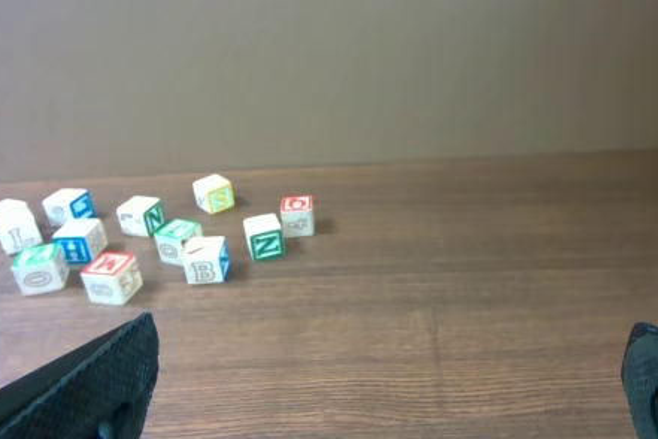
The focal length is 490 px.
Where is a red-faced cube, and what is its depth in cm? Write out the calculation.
Position in the image: (112, 276)
Opposite edges: (104, 254), (121, 304)
Size in pixels = sqrt((121 - 104)^2 + (304 - 254)^2) = 53 px
Real size: about 4.3 cm
Distance = focal length * real size / size in pixels = 490 * 4.3 / 53 = 39.8 cm
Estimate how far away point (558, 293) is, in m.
0.394
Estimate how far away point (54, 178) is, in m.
0.612
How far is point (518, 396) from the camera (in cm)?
30.6
